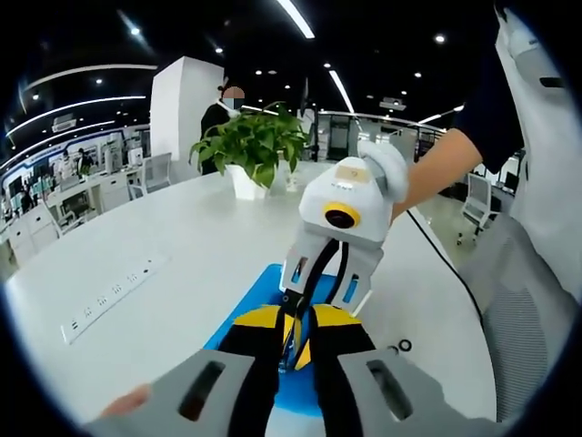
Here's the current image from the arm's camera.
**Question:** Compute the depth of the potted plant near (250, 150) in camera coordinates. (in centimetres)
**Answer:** The depth is 54.5 centimetres.

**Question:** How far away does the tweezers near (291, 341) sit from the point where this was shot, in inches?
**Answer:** Its depth is about 5.7 inches.

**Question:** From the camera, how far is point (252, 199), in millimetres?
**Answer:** Roughly 675 millimetres.

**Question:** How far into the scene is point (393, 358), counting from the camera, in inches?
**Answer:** Approximately 1.9 inches.

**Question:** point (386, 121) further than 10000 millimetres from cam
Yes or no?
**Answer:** No

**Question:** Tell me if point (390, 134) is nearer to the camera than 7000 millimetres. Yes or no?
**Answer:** Yes

